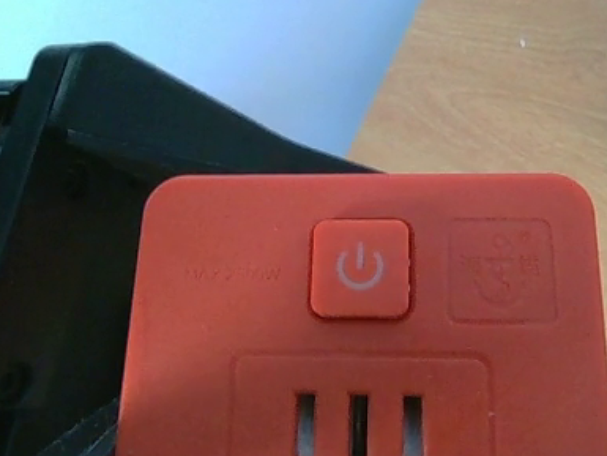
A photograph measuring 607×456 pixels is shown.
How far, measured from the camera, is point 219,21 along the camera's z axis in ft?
2.084

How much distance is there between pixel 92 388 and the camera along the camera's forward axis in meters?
0.139

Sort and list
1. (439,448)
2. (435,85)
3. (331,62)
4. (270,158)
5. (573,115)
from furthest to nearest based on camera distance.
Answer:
(331,62) > (435,85) > (573,115) > (270,158) > (439,448)

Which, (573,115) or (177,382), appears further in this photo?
(573,115)

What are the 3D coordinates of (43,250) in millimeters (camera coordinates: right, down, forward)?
(-48, 4, 121)

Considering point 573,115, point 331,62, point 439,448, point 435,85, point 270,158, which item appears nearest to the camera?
point 439,448

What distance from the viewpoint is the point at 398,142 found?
1.829ft

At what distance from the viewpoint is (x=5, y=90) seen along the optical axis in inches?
5.19

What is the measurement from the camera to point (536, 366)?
0.071 meters

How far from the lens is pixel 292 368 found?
0.075m

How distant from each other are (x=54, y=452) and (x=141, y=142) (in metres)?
0.058

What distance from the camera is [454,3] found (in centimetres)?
54.6

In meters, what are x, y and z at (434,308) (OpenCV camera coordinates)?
(0.016, 0.010, 0.074)

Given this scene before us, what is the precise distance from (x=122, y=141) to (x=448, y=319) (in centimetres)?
7.0

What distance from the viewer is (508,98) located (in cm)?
42.9

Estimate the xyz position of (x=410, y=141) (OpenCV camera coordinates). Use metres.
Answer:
(0.095, -0.076, 0.537)

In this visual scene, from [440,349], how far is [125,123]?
7.3 cm

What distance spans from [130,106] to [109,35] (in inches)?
21.58

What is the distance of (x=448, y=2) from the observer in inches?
21.90

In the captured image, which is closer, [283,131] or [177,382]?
[177,382]

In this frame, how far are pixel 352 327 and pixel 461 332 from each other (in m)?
0.013

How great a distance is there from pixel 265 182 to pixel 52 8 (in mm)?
598

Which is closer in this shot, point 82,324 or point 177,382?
point 177,382
